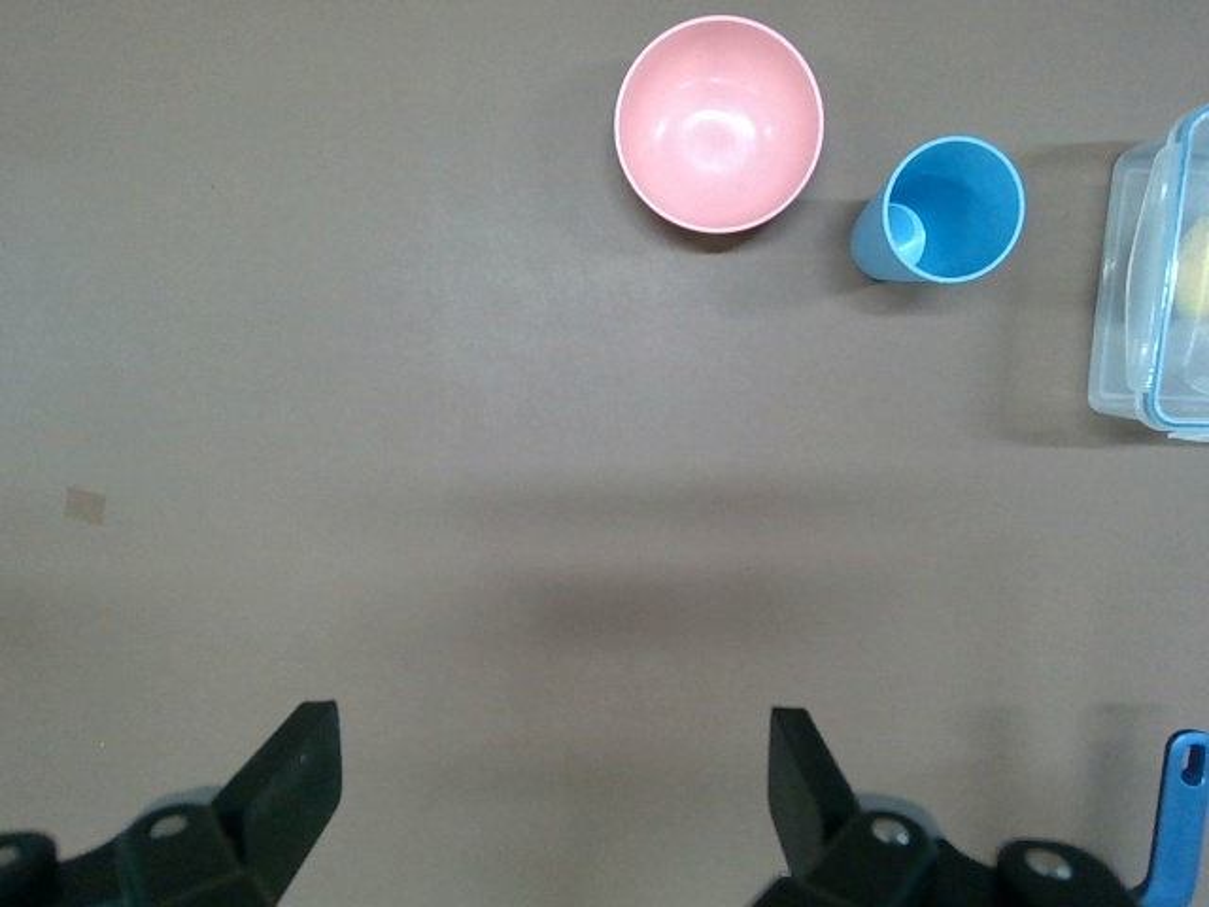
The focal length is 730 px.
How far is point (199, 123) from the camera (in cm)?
52.1
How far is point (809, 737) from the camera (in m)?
0.133
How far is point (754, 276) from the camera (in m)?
0.529
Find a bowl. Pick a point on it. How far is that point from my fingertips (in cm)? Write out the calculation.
Where the fingertips would meet: pixel (561, 722), depth ≈ 16.4 cm
Bowl: pixel (720, 102), depth ≈ 49.9 cm
Forward = object depth - fingertip depth = 49.9 - 16.4 = 33.5 cm
Right of the fingertips ≈ 8.7 cm
Down from the fingertips ≈ -30.2 cm
Distance = sqrt(forward^2 + right^2 + down^2) = sqrt(33.5^2 + 8.7^2 + (-30.2)^2) = 45.9 cm
